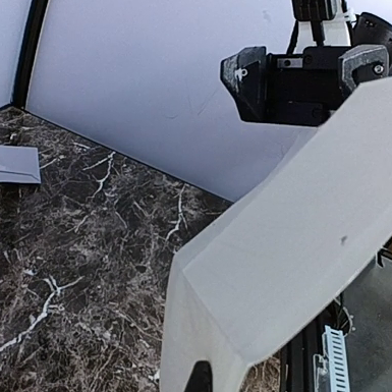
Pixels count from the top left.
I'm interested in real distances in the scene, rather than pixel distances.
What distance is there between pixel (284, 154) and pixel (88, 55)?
My estimate is 50.8 cm.
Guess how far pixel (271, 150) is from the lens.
Roughly 76.9 cm.
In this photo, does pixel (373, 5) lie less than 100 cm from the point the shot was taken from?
yes
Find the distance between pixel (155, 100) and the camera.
That's 76.6 cm.
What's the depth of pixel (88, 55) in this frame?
Close to 74.3 cm.
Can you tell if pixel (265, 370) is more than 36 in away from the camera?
no
